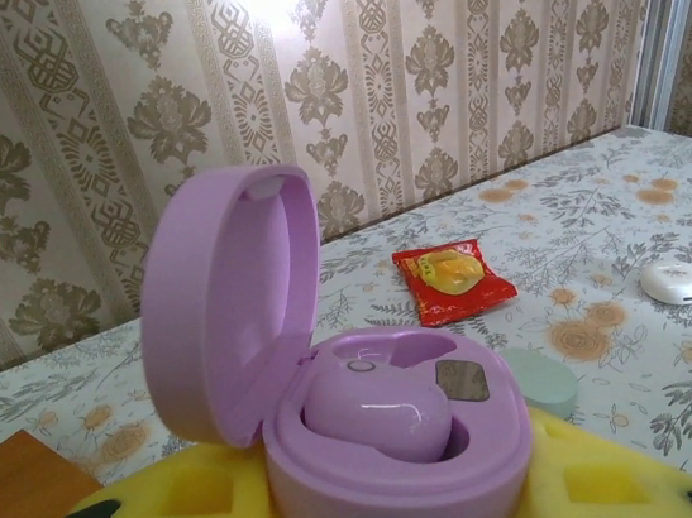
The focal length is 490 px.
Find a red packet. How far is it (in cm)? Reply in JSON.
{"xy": [452, 282], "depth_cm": 43.0}
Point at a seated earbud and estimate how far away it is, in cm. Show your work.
Location: (364, 402)
Edge pixels: (311, 385), (450, 429)
Span in the image = √((450 - 311)² + (429 - 385)²) = 146 px
Actual span ≈ 2.0 cm
Distance from the camera = focal length · actual span / span in the image = 490 · 2.0 / 146 = 6.7 cm
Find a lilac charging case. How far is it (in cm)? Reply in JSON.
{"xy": [232, 361], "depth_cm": 8.2}
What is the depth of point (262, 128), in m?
0.47
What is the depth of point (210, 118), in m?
0.44
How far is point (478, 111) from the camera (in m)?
0.62
